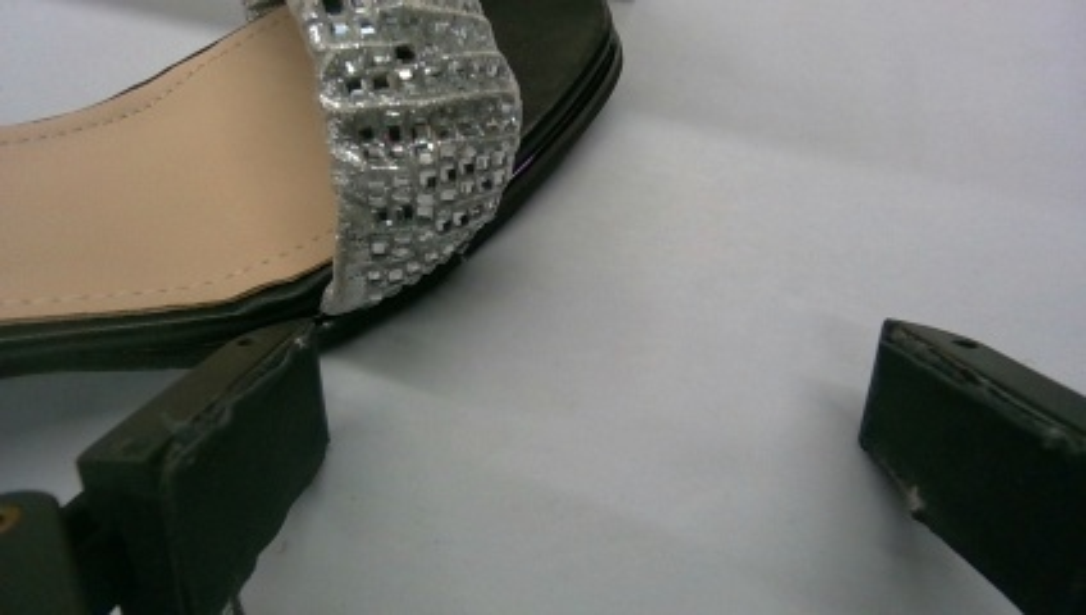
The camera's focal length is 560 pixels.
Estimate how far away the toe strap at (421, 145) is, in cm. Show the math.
Real size ~ 2.8 cm
Endpoints: (332, 155), (518, 135)
Size in pixels = sqrt((518 - 332)**2 + (155 - 135)**2) = 187 px
Distance = focal length * real size / size in pixels = 560 * 2.8 / 187 = 8.4 cm
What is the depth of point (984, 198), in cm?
12.8
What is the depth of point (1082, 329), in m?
0.111
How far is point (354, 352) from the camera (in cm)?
10.9
